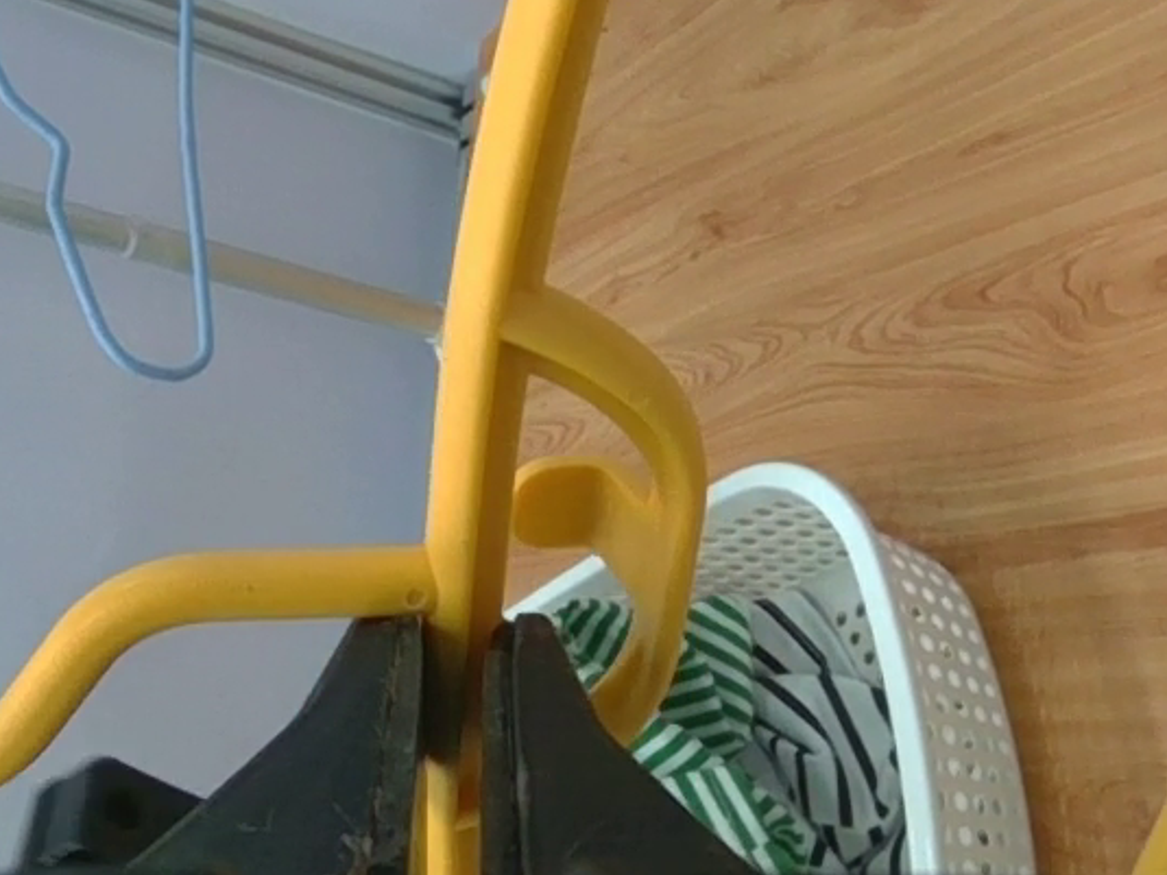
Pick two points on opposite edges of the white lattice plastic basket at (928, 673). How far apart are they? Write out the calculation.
Physical size: about 17.6 cm
Edges: (739, 471), (1032, 857)
Size in the image = sqrt((1032 - 739)^2 + (857 - 471)^2) = 485 px
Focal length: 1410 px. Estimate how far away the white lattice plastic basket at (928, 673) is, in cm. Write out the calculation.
Distance = focal length * physical size / size in the image = 1410 * 17.6 / 485 = 51.2 cm
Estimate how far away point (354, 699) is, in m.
0.111
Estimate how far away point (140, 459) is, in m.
0.961
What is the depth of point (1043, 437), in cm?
54.7
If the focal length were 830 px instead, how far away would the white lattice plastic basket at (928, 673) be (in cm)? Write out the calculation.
Distance = focal length * physical size / size in the image = 830 * 17.6 / 485 = 30.1 cm
